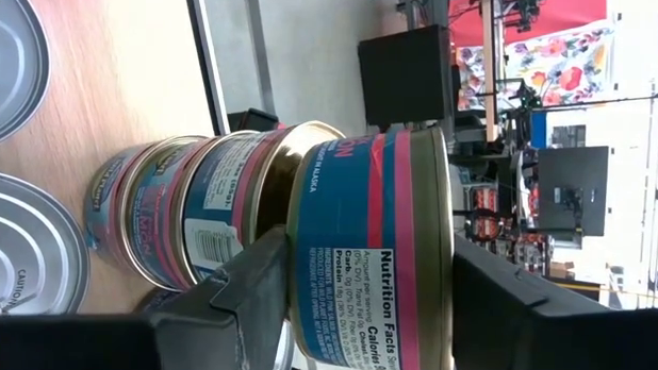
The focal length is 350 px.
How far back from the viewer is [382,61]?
236.0cm

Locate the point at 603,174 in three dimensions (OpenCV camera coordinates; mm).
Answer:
(1966, -72, 2449)

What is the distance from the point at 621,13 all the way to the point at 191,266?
4.71 meters

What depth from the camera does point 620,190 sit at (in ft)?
12.66

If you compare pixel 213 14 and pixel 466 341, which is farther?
pixel 213 14

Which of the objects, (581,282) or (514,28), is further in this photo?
(581,282)

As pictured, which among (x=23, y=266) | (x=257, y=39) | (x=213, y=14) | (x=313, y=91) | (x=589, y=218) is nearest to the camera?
(x=23, y=266)

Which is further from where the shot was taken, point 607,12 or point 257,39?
point 607,12

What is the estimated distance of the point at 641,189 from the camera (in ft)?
12.34

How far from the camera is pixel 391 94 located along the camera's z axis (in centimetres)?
239.5

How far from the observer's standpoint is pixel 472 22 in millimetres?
3373

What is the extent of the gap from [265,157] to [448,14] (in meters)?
2.73

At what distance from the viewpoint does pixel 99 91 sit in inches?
7.38

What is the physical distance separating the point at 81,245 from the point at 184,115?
0.11 metres

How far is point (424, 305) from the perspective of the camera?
0.09 m

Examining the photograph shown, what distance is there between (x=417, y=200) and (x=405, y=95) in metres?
2.40

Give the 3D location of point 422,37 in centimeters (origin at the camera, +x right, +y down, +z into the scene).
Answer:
(59.4, -93.9, 219.7)

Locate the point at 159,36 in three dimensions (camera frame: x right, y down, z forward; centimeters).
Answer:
(-10.7, -9.3, 21.7)

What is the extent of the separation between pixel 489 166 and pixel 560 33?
1870mm

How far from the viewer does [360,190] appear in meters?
0.09

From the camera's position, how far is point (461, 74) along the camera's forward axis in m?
3.59

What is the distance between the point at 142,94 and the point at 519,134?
3.02 metres

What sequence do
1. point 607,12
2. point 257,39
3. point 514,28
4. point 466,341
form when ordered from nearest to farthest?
1. point 466,341
2. point 257,39
3. point 514,28
4. point 607,12
